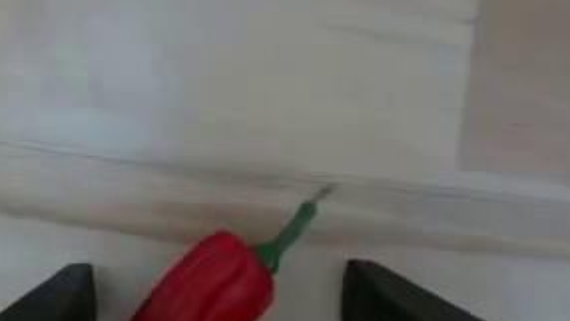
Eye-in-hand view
<question>please estimate depth for the green stalk at (289, 234)
Reply in plain English.</question>
<answer>Roughly 111 millimetres from the viewpoint.</answer>
<question>please estimate depth for the point at (441, 318)
Reply in plain English.</question>
<answer>Its depth is about 87 millimetres.</answer>
<question>How much distance lies between the point at (441, 318) and the point at (122, 0), point to point? Reply in plain English.</question>
<answer>73 millimetres or so.</answer>
<question>What's the distance between the point at (80, 278) and the green stalk at (289, 234)? Reply in plain English.</question>
<answer>Around 36 millimetres, point to point.</answer>
<question>Give me the range from the camera to the point at (519, 268). Reply in plain English.</question>
<answer>It's about 116 millimetres away.</answer>
<question>How far are the point at (104, 72) and the point at (505, 122) from each other? Reply in plain English.</question>
<answer>It comes to 68 millimetres.</answer>
<question>Quick one: depth of the point at (18, 72)? Reply in plain English.</question>
<answer>Around 109 millimetres.</answer>
<question>What's the 3D distance the point at (18, 72) to the point at (519, 268)? Reply in plain English.</question>
<answer>They're about 92 millimetres apart.</answer>
